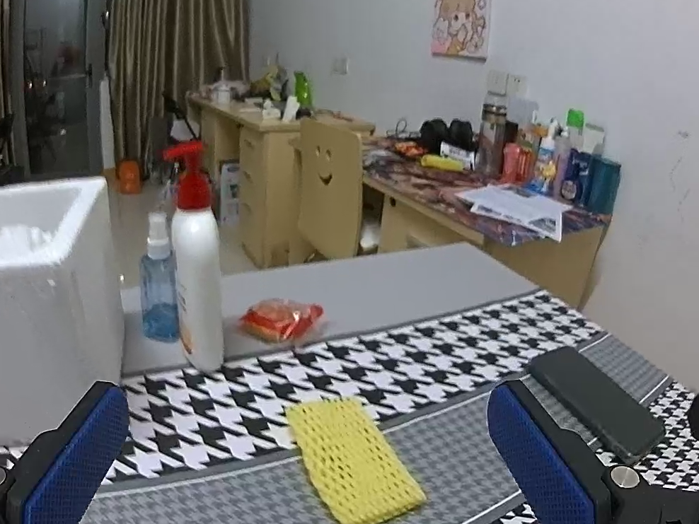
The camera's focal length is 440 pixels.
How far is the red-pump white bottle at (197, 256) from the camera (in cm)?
36.0
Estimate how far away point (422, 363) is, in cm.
41.2
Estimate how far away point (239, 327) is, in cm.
45.0
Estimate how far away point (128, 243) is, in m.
2.37
